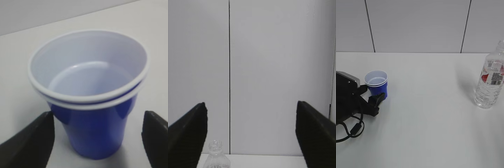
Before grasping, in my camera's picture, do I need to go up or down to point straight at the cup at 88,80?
up
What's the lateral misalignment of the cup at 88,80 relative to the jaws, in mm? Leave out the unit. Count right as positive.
-8
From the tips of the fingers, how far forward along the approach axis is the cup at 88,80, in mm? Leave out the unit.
30
